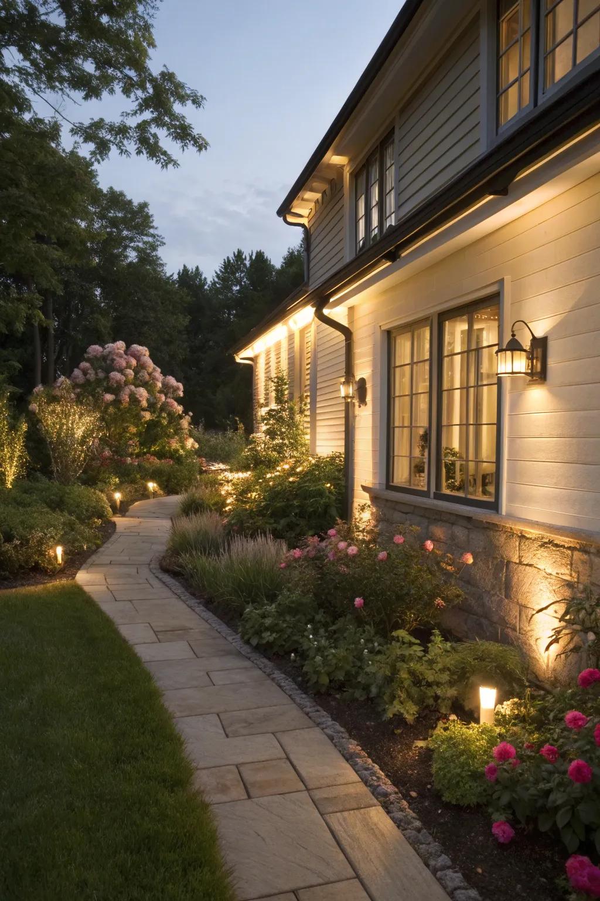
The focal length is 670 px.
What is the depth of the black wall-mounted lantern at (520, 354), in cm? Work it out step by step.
Opposite edges: (521, 319), (521, 376)
True size ≈ 32.3 cm
Size in the image = 376 - 319 = 57 px
Distance from the camera = focal length * true size / size in the image = 670 * 32.3 / 57 = 379.7 cm
